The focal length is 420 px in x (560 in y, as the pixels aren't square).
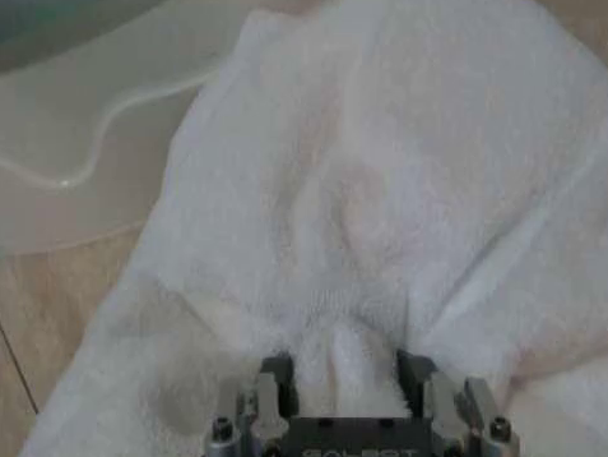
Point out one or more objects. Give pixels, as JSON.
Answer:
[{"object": "terry cloth", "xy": [423, 179]}]

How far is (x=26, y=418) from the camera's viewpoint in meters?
0.37

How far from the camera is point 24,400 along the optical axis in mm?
371

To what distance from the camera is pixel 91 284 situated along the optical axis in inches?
15.78

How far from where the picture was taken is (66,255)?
416mm
